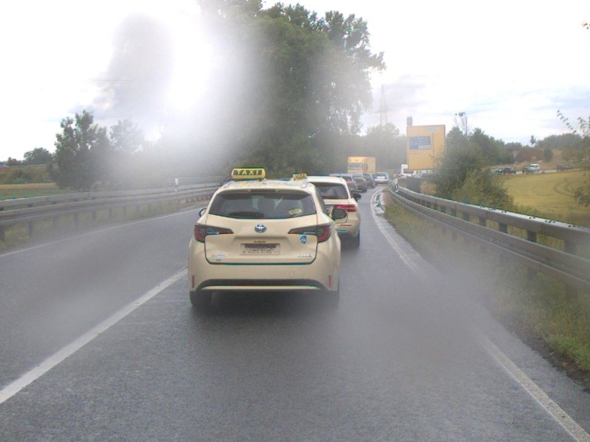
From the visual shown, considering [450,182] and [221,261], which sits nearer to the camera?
[221,261]

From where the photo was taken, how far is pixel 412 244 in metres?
21.1

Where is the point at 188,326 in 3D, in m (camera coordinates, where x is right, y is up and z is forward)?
(-1.11, -1.05, 9.91)

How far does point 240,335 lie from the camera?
964cm

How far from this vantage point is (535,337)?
882 centimetres

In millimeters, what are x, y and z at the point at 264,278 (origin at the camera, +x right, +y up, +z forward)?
(-332, -587, 10135)

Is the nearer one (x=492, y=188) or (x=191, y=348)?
(x=191, y=348)

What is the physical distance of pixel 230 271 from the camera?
10.2 metres

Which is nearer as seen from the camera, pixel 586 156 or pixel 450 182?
pixel 586 156

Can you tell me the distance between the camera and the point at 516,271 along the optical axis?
13.6 m

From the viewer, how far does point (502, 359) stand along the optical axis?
7.89 m

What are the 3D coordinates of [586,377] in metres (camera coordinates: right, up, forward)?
(2.24, -1.15, 7.12)

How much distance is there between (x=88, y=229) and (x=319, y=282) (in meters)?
17.1

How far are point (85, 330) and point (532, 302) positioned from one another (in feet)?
16.0

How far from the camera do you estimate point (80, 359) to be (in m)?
8.07

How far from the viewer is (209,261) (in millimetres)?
10227

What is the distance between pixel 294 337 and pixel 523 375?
8.73ft

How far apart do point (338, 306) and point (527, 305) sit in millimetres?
2084

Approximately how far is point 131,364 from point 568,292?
224 inches

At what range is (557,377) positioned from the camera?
7.29 meters

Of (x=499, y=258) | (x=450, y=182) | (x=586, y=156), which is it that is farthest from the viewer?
(x=450, y=182)

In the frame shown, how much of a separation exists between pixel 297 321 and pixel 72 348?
250cm

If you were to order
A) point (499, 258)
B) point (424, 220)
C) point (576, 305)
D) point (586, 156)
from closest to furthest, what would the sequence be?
point (576, 305) → point (586, 156) → point (499, 258) → point (424, 220)
